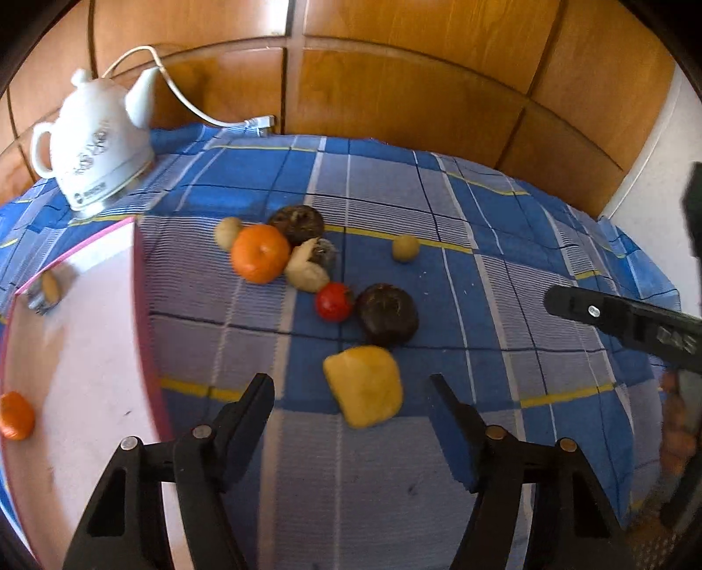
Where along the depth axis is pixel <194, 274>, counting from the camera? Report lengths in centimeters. approximately 18.5 cm
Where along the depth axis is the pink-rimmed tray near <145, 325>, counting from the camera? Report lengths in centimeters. approximately 14.4 cm
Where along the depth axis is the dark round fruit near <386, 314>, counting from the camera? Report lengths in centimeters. approximately 17.0 cm
